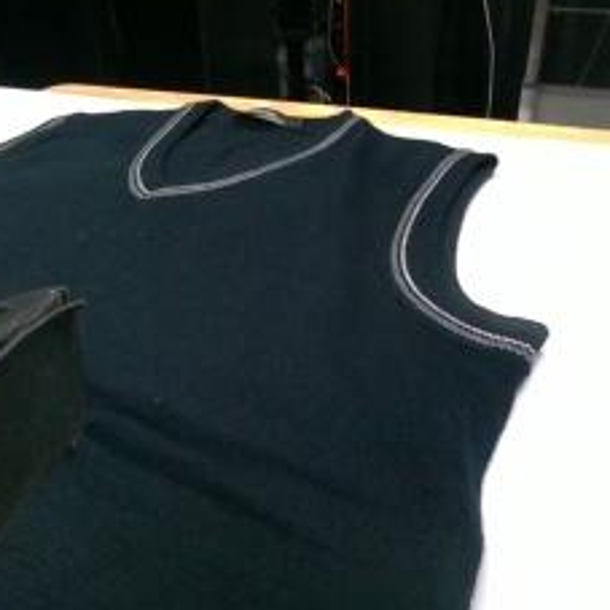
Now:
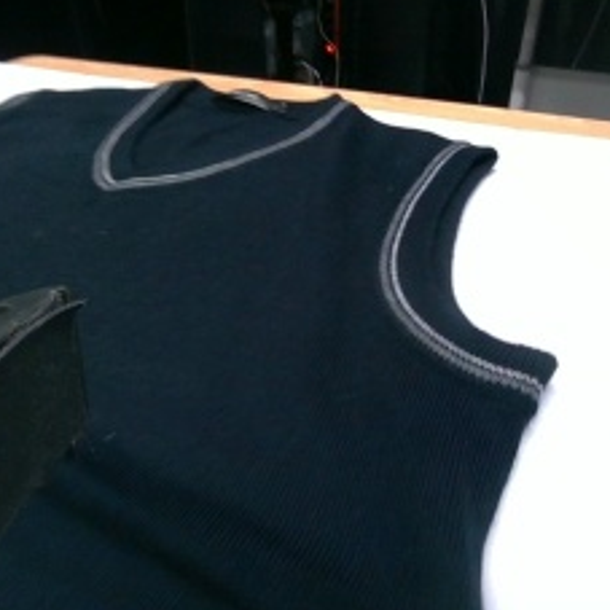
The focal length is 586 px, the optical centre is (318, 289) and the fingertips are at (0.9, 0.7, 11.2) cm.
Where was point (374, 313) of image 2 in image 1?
[386, 294]
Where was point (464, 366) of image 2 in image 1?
[466, 335]
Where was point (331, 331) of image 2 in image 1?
[348, 310]
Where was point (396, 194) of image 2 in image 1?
[404, 196]
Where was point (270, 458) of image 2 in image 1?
[297, 411]
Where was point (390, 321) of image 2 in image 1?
[401, 300]
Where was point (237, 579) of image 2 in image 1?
[273, 504]
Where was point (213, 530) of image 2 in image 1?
[250, 467]
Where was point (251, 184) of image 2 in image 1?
[272, 190]
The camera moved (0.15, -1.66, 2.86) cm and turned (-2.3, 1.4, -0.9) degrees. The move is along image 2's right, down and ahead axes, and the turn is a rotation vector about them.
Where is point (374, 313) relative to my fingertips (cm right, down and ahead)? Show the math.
In image 1: (386, 294)
Lens distortion: small
Corrected for the turn = (386, 294) rotated by (2.3, -1.4, 0.9) degrees = (372, 271)
Parallax in y = 271 − 313 = -42 px
Pixels from centre = 271 − 289 = -18 px
Depth = (focal length × move down − pixels from centre × move ahead) ÷ parallax = (586 × (-1.66) − (-18) × 2.86) ÷ (-42) = (-972.76 − (-51.48)) ÷ (-42) = -921.28 ÷ (-42) = 21.9 cm
Right of the camera = (x − centre x) × depth ÷ focal length = (374 − 318) × 21.9 ÷ 586 = 2.1 cm
Down from the camera = (y − centre y) × depth ÷ focal length = (313 − 289) × 21.9 ÷ 586 = 0.9 cm
Offset = (right, down, depth) − fingertips = (2.1, 0.9, 21.9) − (0.9, 0.7, 11.2) = (1.2, 0.2, 10.7) cm
Would the fingertips close on that exact spot? no
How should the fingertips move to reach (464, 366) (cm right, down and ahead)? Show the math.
In image 1: (466, 335)
Lens distortion: small
Corrected for the turn = (466, 335) rotated by (2.3, -1.4, 0.9) degrees = (450, 313)
Parallax in y = 313 − 366 = -53 px
Pixels from centre = 313 − 289 = 24 px
Depth = (focal length × move down − pixels from centre × move ahead) ÷ parallax = (586 × (-1.66) − 24 × 2.86) ÷ (-53) = (-972.76 − 68.64) ÷ (-53) = -1041.4 ÷ (-53) = 19.6 cm
Right of the camera = (x − centre x) × depth ÷ focal length = (464 − 318) × 19.6 ÷ 586 = 4.9 cm
Down from the camera = (y − centre y) × depth ÷ focal length = (366 − 289) × 19.6 ÷ 586 = 2.6 cm
Offset = (right, down, depth) − fingertips = (4.9, 2.6, 19.6) − (0.9, 0.7, 11.2) = (4.0, 1.9, 8.4) cm
Would the fingertips close on that exact spot? no
